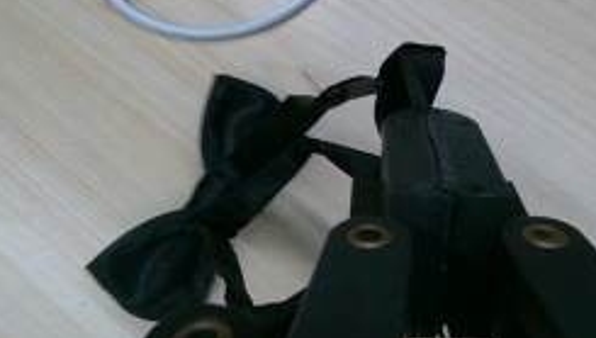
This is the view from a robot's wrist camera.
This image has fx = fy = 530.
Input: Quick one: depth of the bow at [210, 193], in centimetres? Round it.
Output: approx. 22 centimetres
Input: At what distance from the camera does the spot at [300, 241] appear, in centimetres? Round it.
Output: approx. 23 centimetres
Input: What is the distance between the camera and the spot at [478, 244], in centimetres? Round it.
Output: approx. 8 centimetres
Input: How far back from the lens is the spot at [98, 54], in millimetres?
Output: approx. 265 millimetres
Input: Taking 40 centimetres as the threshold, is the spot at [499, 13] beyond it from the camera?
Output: no
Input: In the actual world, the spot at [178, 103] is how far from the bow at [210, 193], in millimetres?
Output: approx. 56 millimetres
